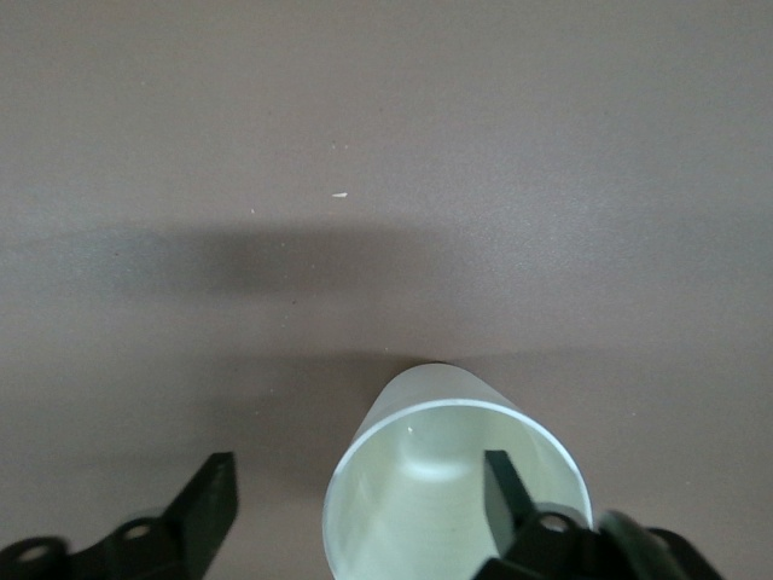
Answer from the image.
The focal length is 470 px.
### The white cup sits on which side of the fingers, left or right?
A) left B) right
B) right

### how far ahead of the gripper tips is the white cup along its axis
(Unit: centimetres)
1 cm.

### Which direction, up or down in its own view, must the hand go to point right at the white cup?
A) down B) up
A) down

